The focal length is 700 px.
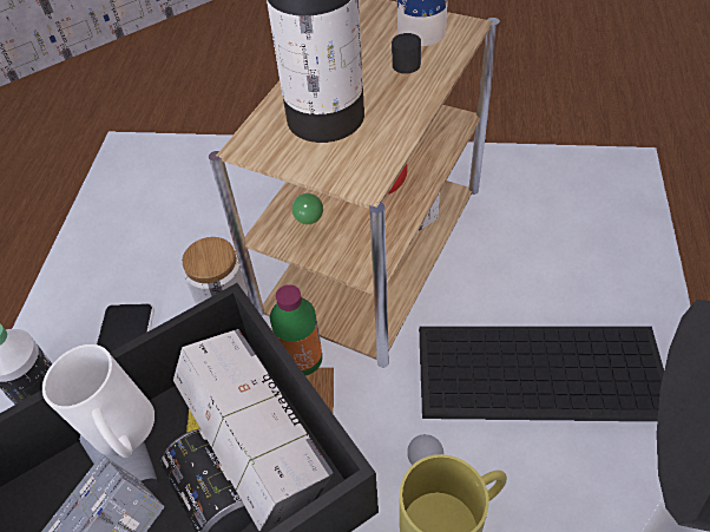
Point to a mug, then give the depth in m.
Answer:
(444,503), 0.815 m

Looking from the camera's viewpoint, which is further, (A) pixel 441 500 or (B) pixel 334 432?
(A) pixel 441 500

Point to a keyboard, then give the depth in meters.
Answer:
(540,373), 0.897 meters

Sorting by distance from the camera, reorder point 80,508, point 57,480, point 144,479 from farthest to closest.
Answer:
point 57,480, point 144,479, point 80,508

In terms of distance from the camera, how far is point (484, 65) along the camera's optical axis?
925mm

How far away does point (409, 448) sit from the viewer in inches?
32.57

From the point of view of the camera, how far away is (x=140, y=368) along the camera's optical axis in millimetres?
860

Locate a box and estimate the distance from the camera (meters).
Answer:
(97, 529), 0.675 meters

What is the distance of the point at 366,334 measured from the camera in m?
0.958

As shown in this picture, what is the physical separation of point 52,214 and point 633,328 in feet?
6.775

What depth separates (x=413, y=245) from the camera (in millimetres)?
1049

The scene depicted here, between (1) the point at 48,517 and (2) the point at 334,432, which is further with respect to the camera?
(1) the point at 48,517

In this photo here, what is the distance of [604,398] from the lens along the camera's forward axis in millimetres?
872

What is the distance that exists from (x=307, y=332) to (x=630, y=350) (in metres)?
0.412

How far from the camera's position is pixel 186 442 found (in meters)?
0.796

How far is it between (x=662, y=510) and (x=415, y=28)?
2.096 feet

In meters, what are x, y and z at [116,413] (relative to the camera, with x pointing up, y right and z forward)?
(-0.158, -0.255, 0.740)

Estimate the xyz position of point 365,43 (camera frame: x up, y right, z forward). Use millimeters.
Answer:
(277, 12, 867)

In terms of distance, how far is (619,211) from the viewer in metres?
1.076

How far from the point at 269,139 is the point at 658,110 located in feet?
7.181
